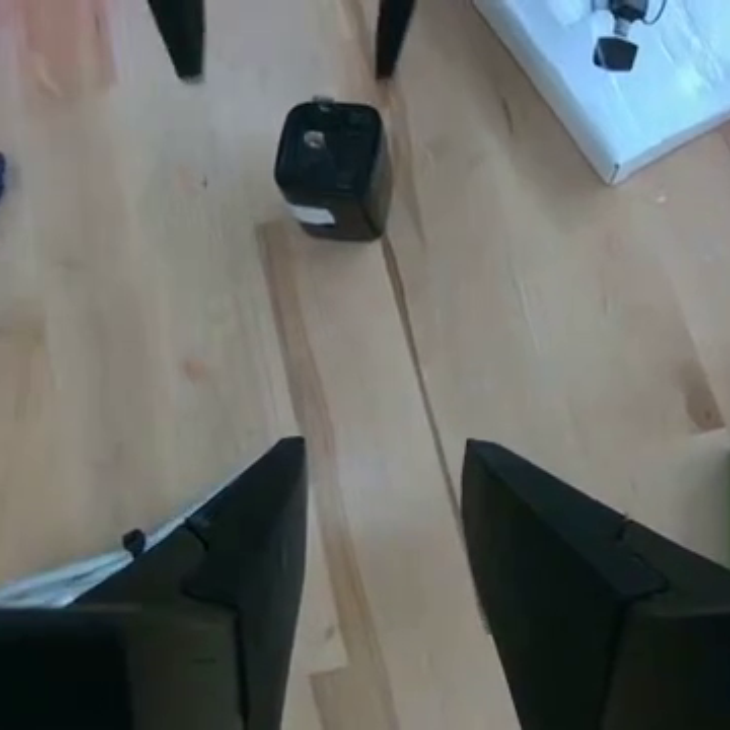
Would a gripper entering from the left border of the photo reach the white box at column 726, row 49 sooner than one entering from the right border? no
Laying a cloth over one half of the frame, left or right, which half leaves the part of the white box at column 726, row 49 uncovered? left
